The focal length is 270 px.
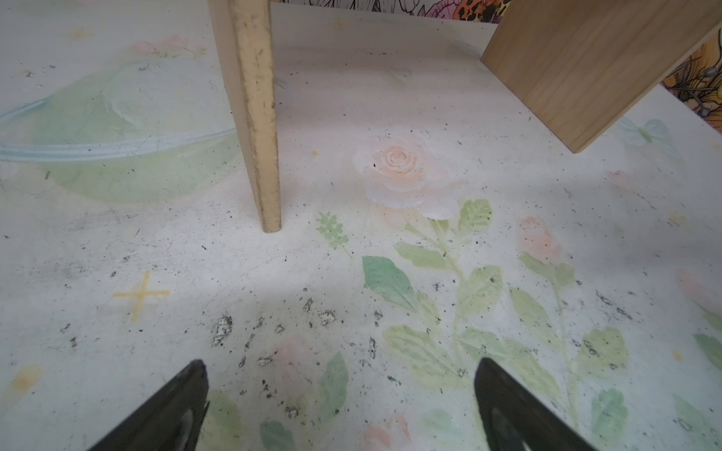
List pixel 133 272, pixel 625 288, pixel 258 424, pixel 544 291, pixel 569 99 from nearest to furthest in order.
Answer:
pixel 258 424 < pixel 133 272 < pixel 544 291 < pixel 625 288 < pixel 569 99

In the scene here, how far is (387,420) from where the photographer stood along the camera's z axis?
0.561 feet

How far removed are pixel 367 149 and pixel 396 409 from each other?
21.7cm

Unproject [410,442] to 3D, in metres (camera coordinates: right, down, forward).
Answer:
(0.029, 0.122, 0.168)

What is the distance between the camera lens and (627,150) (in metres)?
0.390

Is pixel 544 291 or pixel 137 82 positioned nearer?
pixel 544 291

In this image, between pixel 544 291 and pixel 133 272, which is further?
pixel 544 291

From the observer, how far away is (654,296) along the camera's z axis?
0.268 metres

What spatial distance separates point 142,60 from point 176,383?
359mm

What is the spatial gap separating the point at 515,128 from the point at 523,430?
0.368m

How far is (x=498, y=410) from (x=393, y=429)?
106 mm

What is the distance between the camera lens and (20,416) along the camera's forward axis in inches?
5.21

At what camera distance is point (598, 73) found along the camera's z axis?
1.047 ft

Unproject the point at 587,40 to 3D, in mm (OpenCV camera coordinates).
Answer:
(252, -195, 320)

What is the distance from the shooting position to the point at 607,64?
31.0 cm

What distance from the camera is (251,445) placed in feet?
0.492

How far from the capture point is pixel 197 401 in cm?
8.5

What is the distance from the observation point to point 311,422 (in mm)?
161

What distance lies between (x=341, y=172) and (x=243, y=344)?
0.532 feet

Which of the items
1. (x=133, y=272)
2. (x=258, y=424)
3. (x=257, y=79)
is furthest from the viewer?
(x=133, y=272)

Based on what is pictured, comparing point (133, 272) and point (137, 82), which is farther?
point (137, 82)

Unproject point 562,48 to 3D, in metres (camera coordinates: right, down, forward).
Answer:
(0.243, -0.200, 0.343)

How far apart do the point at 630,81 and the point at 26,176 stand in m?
0.560
